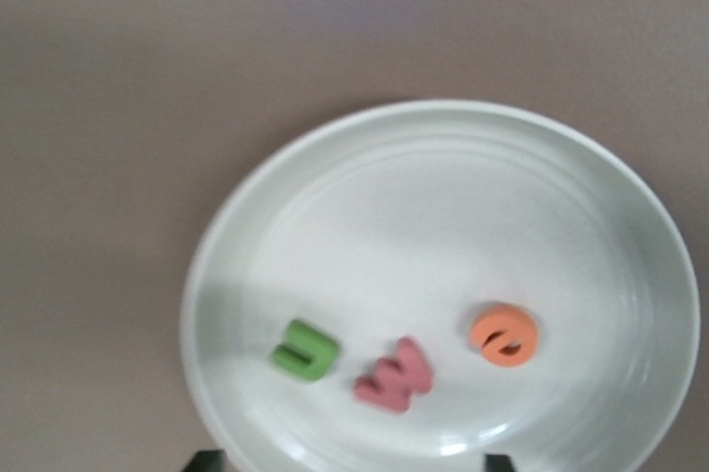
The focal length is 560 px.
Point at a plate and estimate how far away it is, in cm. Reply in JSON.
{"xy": [478, 215], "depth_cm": 21.5}
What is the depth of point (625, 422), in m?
0.238
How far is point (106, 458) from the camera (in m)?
0.280
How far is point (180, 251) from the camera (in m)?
0.233
